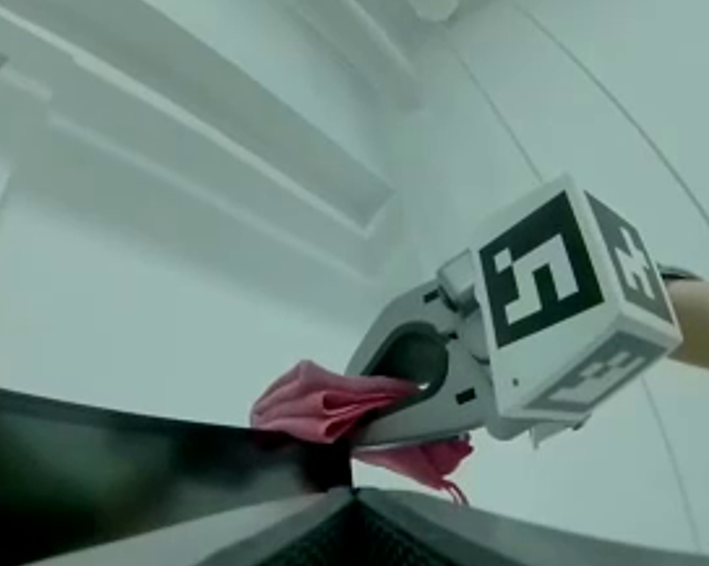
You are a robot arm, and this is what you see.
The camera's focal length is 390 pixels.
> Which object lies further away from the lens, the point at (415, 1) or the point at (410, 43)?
the point at (410, 43)
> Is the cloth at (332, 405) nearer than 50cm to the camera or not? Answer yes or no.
yes
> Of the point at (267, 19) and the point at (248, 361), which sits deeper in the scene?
the point at (267, 19)
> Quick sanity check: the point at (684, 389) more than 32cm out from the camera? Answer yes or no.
yes
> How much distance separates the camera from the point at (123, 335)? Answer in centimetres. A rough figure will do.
48cm
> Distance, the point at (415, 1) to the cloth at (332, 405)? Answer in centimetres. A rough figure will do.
86cm
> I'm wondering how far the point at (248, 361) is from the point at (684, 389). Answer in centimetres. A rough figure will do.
86cm
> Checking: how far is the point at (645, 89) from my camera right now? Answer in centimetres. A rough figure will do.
88cm
